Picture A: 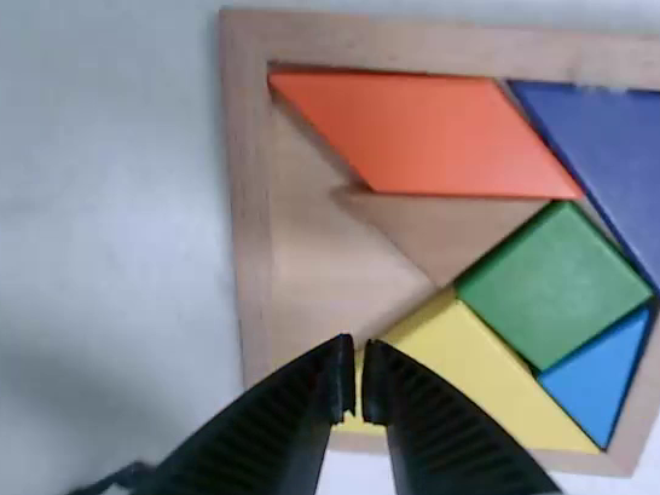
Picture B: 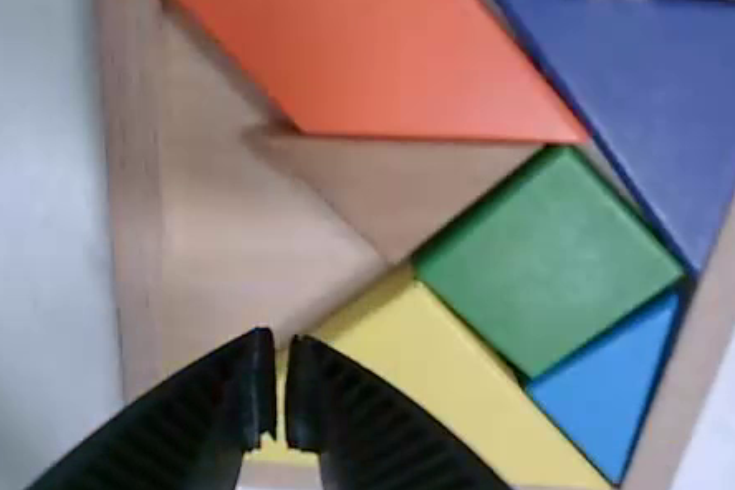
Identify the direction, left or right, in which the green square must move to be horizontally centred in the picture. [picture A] left
